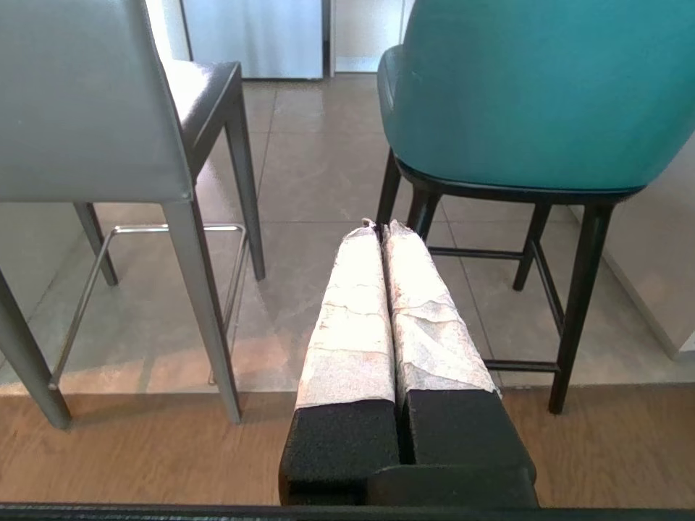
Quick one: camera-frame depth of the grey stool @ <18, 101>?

0.491 m

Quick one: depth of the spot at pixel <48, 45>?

0.456 m

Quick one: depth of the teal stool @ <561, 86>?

0.489 m

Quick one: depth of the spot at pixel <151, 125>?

0.519 m

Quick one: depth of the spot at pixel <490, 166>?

0.581 m

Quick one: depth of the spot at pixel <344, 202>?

1.479 m

